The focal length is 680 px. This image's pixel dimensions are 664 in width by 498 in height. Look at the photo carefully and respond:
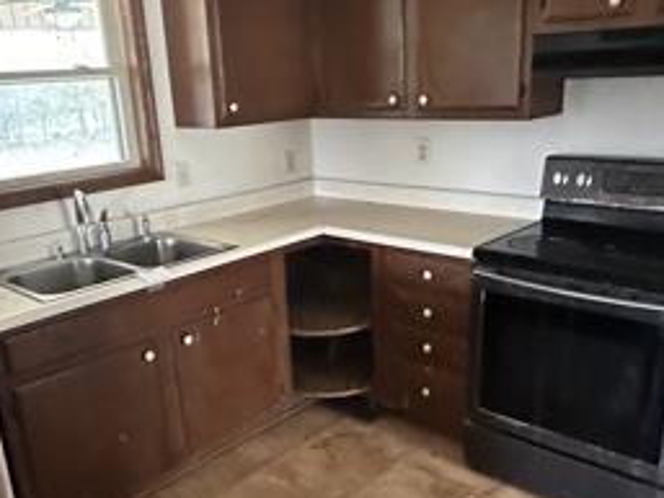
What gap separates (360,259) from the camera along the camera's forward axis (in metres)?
3.29

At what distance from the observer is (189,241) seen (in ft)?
9.42

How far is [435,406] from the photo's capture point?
289cm

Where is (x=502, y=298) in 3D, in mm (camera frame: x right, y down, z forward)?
(609, 190, 2473)

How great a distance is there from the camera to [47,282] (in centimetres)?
255

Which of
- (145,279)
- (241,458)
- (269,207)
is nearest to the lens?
(145,279)

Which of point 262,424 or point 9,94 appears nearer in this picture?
point 9,94

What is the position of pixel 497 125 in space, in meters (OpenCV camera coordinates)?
(0.71, -0.52, 3.04)

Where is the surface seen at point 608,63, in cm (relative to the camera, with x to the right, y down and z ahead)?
(93, -62, 239)

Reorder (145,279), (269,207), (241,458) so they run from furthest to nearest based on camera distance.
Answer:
(269,207) > (241,458) > (145,279)

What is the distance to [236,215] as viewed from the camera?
3338mm

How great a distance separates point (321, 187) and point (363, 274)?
68 centimetres

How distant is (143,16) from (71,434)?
67.5 inches

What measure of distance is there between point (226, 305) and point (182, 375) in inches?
13.2

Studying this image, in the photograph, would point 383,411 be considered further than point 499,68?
Yes

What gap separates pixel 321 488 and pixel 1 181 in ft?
5.60

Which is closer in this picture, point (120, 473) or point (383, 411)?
point (120, 473)

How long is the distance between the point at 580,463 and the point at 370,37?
193 cm

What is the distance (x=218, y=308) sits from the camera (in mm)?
2705

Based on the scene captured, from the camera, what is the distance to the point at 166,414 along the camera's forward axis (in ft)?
8.43

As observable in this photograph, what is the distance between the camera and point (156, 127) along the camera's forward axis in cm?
296

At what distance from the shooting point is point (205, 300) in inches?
104

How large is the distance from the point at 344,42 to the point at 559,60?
1.01 meters
